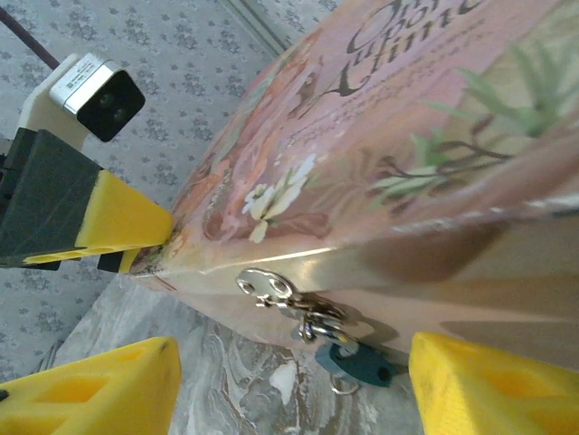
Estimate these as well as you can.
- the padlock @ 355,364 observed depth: 128 mm
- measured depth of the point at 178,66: 676 mm
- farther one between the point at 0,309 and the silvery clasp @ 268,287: The point at 0,309
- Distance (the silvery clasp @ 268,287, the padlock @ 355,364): 52 mm
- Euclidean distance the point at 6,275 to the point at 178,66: 482 mm
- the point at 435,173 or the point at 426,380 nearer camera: The point at 435,173
